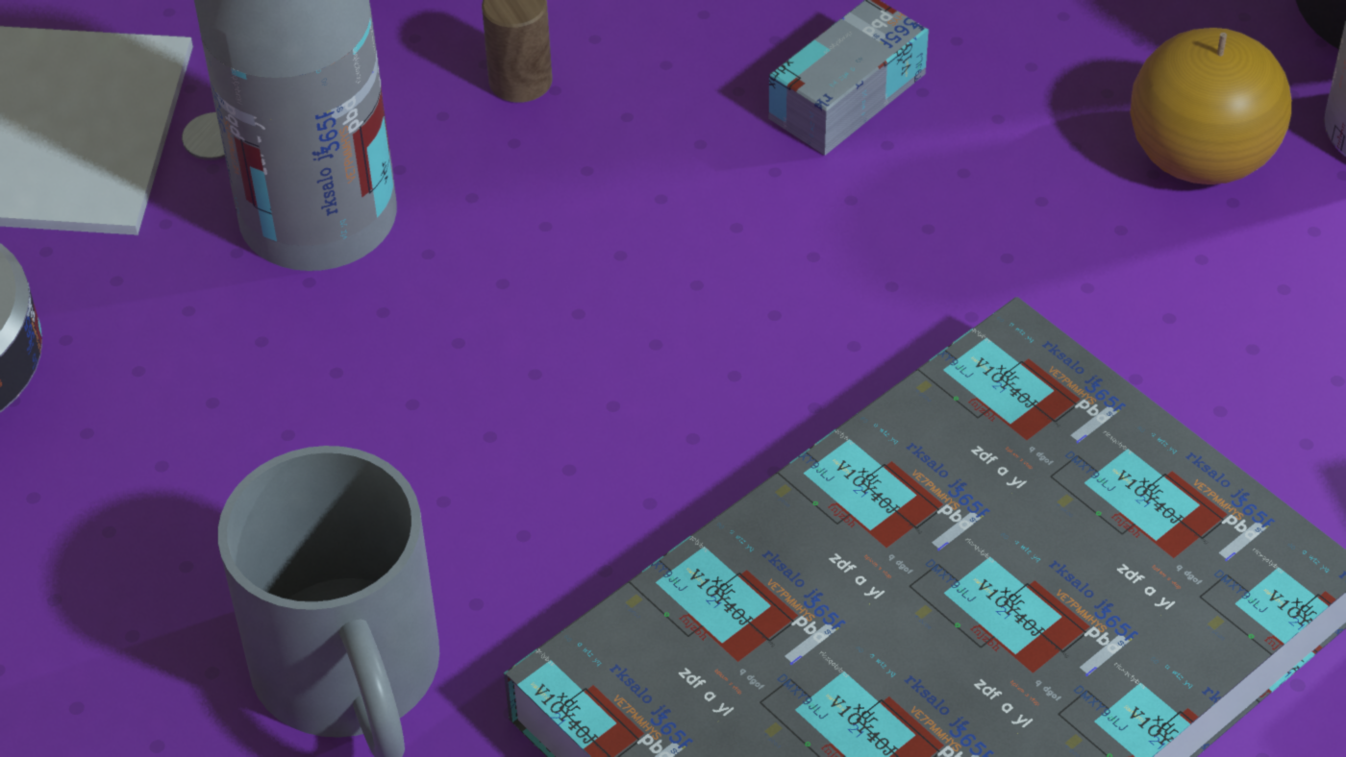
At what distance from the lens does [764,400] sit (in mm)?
1080

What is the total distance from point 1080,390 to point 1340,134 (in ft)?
0.616

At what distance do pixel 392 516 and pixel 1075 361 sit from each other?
0.847 ft

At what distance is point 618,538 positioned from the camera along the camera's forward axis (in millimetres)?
1040

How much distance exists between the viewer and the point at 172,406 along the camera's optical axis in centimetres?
108.3

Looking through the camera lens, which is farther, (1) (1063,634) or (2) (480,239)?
(2) (480,239)

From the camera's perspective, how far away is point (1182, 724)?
0.950 m

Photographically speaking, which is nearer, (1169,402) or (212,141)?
(1169,402)

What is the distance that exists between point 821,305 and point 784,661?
0.188 meters

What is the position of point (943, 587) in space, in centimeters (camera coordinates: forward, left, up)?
(98.7, -9.3, -7.2)

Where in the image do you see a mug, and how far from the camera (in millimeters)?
(324, 553), 1013 millimeters

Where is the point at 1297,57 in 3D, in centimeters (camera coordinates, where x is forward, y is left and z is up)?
(119.0, -26.0, 13.4)

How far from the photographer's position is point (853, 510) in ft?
3.308

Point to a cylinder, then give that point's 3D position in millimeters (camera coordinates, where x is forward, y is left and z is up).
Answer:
[517, 48], at (1156, 63, 133)

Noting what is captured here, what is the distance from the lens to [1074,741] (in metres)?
0.947

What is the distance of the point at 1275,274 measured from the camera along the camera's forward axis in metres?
1.115

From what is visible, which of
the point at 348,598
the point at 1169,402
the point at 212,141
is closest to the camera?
the point at 348,598

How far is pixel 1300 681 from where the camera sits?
3.269ft

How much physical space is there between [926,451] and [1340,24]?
29.9 cm
